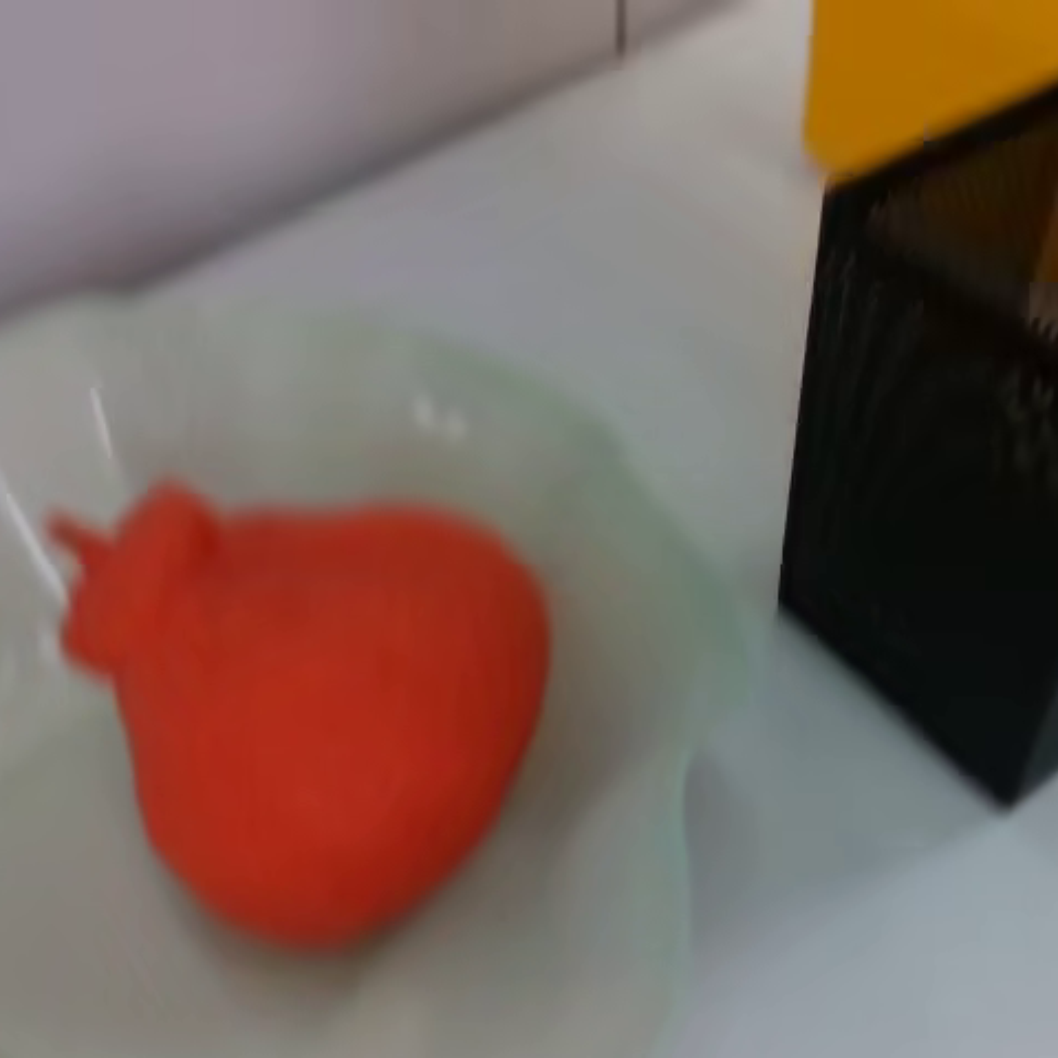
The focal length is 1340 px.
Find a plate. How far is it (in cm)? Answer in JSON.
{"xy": [642, 664], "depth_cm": 26.0}
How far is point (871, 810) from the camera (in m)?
0.282
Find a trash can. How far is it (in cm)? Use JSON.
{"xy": [951, 463], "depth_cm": 24.2}
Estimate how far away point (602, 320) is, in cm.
38.8
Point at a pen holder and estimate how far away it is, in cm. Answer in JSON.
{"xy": [1037, 510], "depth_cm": 22.9}
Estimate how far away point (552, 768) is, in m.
0.269
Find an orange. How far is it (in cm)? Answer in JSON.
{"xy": [311, 706], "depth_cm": 22.5}
